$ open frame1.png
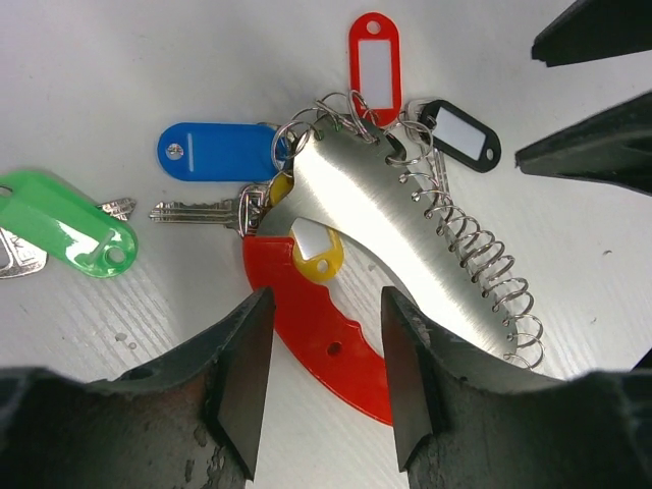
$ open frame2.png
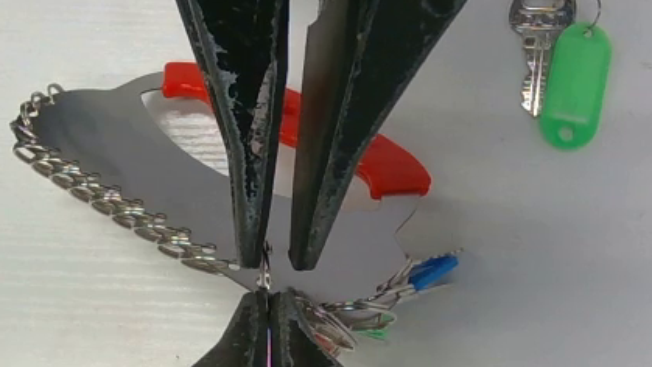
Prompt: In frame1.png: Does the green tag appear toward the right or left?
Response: left

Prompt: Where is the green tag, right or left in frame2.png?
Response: right

